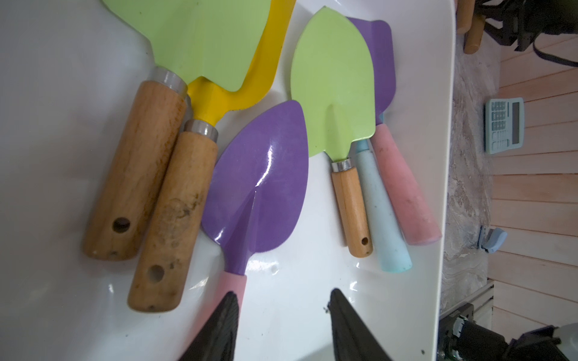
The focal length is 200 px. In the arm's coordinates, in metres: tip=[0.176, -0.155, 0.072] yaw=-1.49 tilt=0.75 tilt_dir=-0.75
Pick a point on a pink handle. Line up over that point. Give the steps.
Pink handle: at (235, 285)
Where the gripper would land: (245, 267)
Gap right in the picture: about -0.007 m
Gap up in the picture: about -0.009 m
Picture right, in the arm's axes = (cos(yaw), sin(yaw)) = (cos(-1.49), sin(-1.49)) = (0.081, -0.997)
Picture up, in the arm's axes = (-sin(yaw), cos(yaw)) = (0.997, 0.081)
Move = gap right * picture right + gap up * picture up = -0.007 * (0.081, -0.997) + (-0.009) * (0.997, 0.081) = (-0.010, 0.006) m
Goal = tip + move = (0.176, -0.155) + (-0.010, 0.006) = (0.166, -0.149) m
Distance to move = sqrt((-0.010)^2 + 0.006^2) = 0.012 m
Lined up before the move (within 0.02 m)? 0.012 < 0.02, so yes
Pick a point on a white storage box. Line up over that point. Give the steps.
White storage box: at (421, 156)
Where the gripper would land: (245, 267)
Gap right in the picture: about 0.149 m
Gap up in the picture: about 0.073 m
Picture right, in the arm's axes = (cos(yaw), sin(yaw)) = (cos(-1.49), sin(-1.49)) = (0.081, -0.997)
Picture up, in the arm's axes = (-sin(yaw), cos(yaw)) = (0.997, 0.081)
Move = gap right * picture right + gap up * picture up = 0.149 * (0.081, -0.997) + 0.073 * (0.997, 0.081) = (0.085, -0.143) m
Goal = tip + move = (0.176, -0.155) + (0.085, -0.143) = (0.261, -0.298) m
Distance to move = sqrt(0.085^2 + (-0.143)^2) = 0.166 m
Lined up before the move (within 0.02 m)? 0.166 >= 0.02, so no
